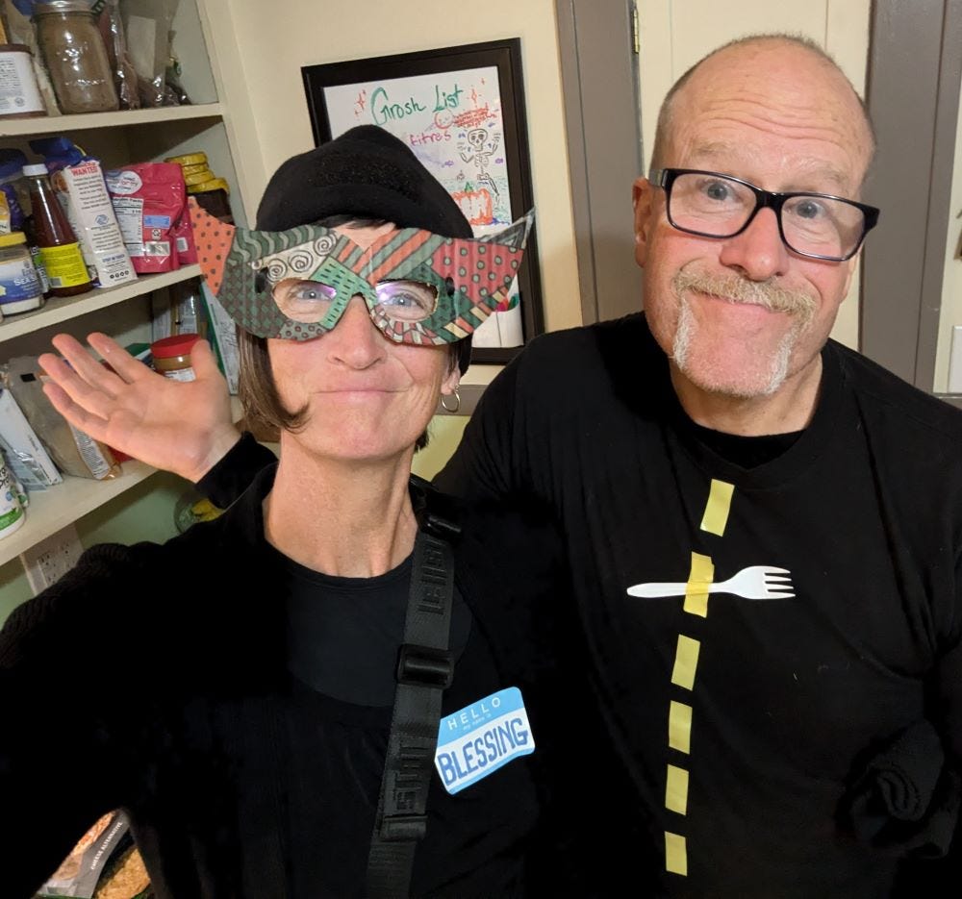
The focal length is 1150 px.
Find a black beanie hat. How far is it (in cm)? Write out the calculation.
Location: (363, 190)
Edge pixels: (280, 167), (468, 223)
Apparent span = √((468 - 280)² + (223 - 167)²) = 196 px
True span ≈ 14.7 cm
Distance from the camera = focal length · true span / apparent span = 1150 · 14.7 / 196 = 86.2 cm
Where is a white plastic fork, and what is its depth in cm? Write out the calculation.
Location: (734, 585)
Edge pixels: (628, 590), (790, 581)
Apparent span = √((790 - 628)² + (590 - 581)²) = 162 px
True span ≈ 14.2 cm
Distance from the camera = focal length · true span / apparent span = 1150 · 14.2 / 162 = 100.8 cm
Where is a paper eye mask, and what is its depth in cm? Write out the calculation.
Location: (343, 269)
Edge pixels: (202, 269), (511, 281)
Apparent span = √((511 - 202)² + (281 - 269)²) = 309 px
True span ≈ 23.1 cm
Distance from the camera = focal length · true span / apparent span = 1150 · 23.1 / 309 = 86.0 cm
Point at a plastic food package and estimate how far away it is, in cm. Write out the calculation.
Location: (88, 211)
Edge pixels: (55, 137), (120, 282)
Apparent span = √((120 - 55)² + (282 - 137)²) = 159 px
True span ≈ 17.6 cm
Distance from the camera = focal length · true span / apparent span = 1150 · 17.6 / 159 = 127.3 cm
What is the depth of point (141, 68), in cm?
137.0
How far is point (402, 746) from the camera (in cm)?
85.6
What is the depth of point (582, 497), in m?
1.073
